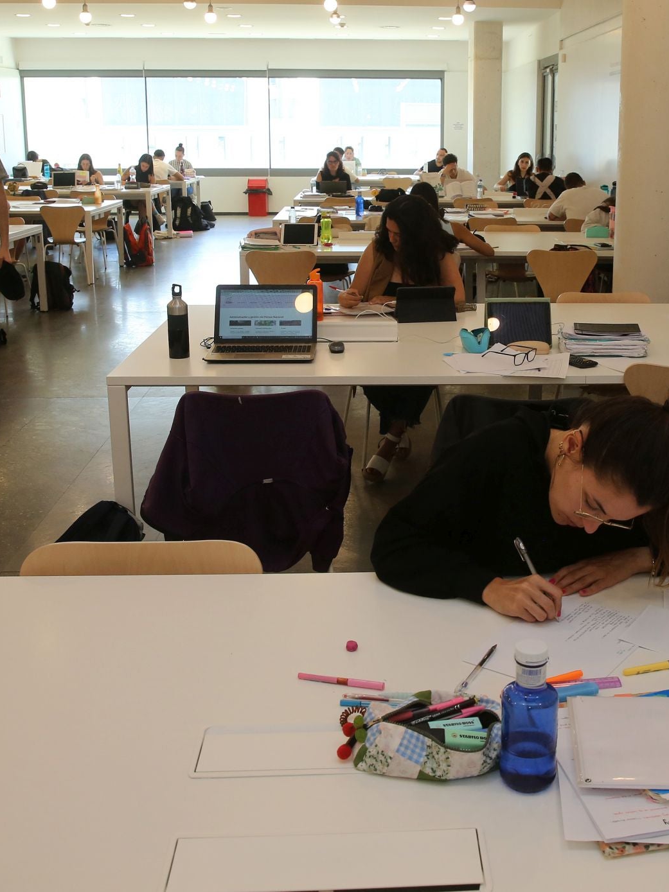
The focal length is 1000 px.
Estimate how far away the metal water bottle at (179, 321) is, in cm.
340.8
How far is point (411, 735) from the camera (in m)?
1.301
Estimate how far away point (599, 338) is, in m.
3.705
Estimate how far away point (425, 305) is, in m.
4.184
